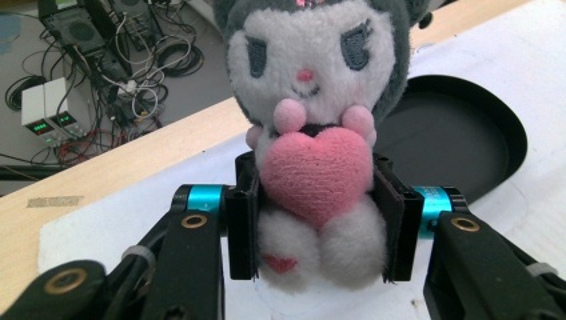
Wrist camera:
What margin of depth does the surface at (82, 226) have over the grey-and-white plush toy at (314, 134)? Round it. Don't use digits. twenty-one centimetres
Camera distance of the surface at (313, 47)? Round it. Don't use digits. eight centimetres
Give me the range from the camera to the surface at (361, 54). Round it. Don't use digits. eight centimetres
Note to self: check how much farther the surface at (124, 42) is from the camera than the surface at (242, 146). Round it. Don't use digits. one hundred seven centimetres
